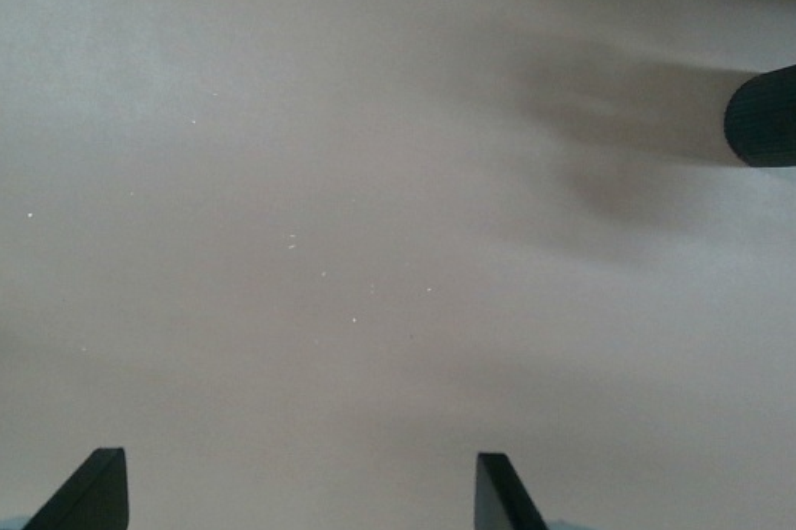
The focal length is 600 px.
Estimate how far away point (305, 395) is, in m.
0.63
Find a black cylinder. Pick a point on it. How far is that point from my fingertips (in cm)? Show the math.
Where the fingertips would meet: pixel (307, 467), depth ≈ 16.4 cm
Black cylinder: pixel (781, 114), depth ≈ 52.0 cm
Ahead = object depth − fingertip depth = 52.0 − 16.4 = 35.6 cm
Right of the fingertips ≈ 39.5 cm
Down from the fingertips ≈ -18.1 cm
Distance = √(ahead² + right² + down²) = √(35.6² + 39.5² + (-18.1)²) = 56.2 cm
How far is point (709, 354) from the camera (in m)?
0.64
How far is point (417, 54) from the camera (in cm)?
59.0
